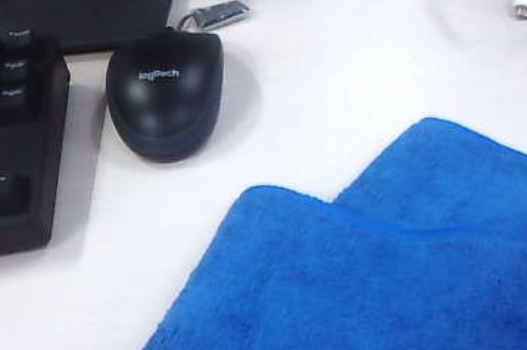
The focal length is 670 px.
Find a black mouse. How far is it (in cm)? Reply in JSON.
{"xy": [165, 75], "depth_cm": 33.2}
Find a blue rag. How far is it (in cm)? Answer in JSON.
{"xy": [352, 347], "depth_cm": 21.7}
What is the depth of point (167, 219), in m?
0.30
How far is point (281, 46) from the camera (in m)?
0.41
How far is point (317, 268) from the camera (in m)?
0.24
